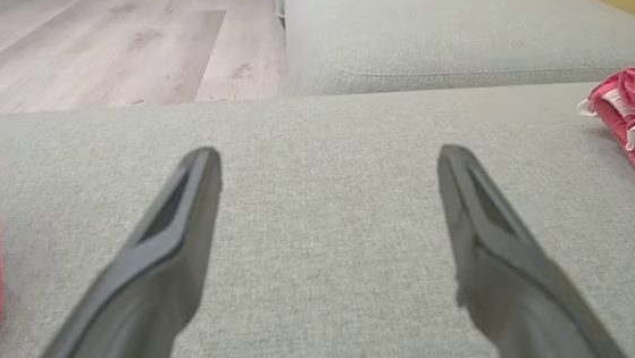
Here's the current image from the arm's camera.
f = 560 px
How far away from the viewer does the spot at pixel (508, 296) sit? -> The distance between the lens and the spot at pixel (508, 296) is 7.7 centimetres.
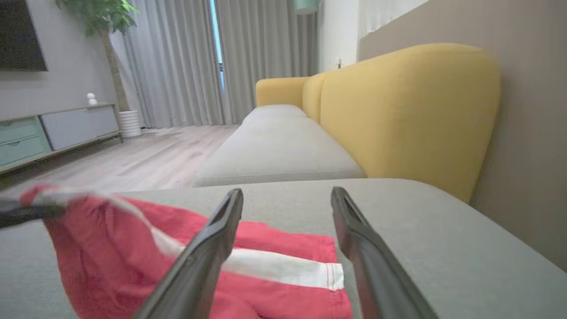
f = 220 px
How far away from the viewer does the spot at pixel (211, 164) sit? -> The distance between the lens and the spot at pixel (211, 164) is 73.2 centimetres.
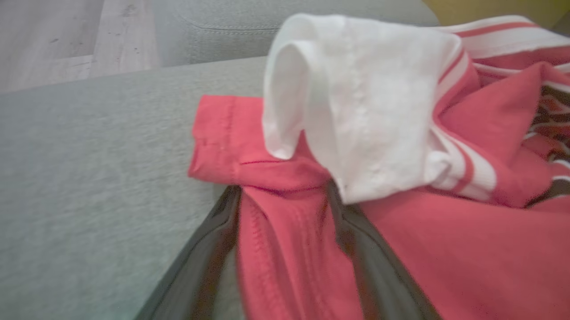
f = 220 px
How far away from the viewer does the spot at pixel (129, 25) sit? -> The distance between the lens and the spot at pixel (129, 25) is 84.0 centimetres.
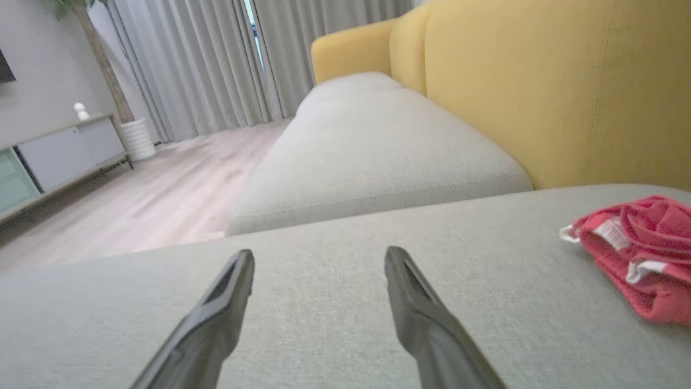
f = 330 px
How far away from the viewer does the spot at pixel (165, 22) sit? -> The distance between the lens and the spot at pixel (165, 22) is 327.0 centimetres.
